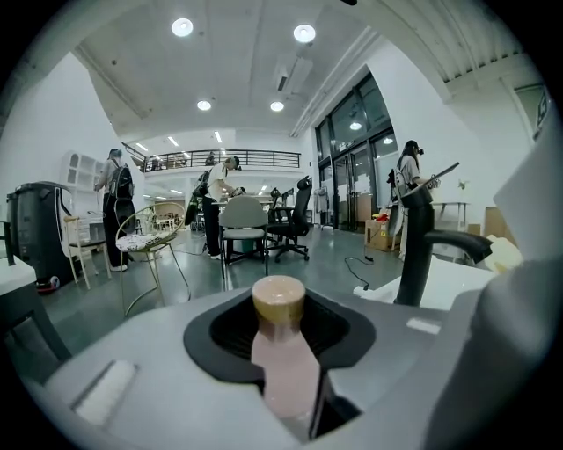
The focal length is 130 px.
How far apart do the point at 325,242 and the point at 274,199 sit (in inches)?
54.21

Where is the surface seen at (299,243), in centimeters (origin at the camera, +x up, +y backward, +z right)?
(-41.5, -266.6, 41.8)

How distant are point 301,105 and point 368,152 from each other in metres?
3.691

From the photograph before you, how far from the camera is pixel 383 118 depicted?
2284mm

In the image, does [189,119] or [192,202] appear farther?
[189,119]

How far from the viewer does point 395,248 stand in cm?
177.9

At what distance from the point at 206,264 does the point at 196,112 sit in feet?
20.303

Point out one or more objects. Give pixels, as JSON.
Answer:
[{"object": "small pink bottle", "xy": [285, 374]}]

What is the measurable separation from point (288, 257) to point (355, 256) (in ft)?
3.215

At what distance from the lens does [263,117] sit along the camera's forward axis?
16.094ft

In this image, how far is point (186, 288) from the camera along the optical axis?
0.974 meters

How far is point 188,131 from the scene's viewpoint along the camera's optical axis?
4781 millimetres

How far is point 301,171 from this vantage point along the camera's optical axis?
5.946 meters

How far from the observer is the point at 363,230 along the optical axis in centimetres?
334.9

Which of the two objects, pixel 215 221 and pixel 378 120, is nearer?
pixel 215 221

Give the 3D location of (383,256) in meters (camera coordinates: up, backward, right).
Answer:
(-0.478, -1.577, 1.483)

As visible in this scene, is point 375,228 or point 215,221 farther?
point 375,228

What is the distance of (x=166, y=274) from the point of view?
1.176 m
